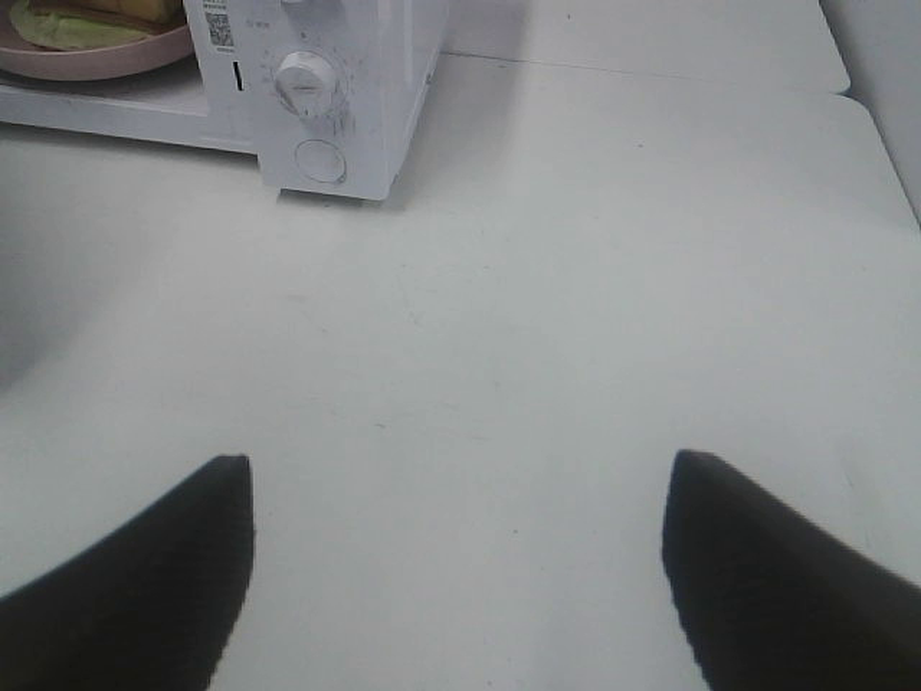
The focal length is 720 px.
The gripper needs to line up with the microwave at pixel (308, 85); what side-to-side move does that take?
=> Left 85mm
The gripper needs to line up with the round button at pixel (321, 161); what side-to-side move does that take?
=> Left 88mm
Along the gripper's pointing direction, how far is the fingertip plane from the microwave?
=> About 362mm
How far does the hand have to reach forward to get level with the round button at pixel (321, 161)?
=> About 408mm
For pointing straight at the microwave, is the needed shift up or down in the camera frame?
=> Up
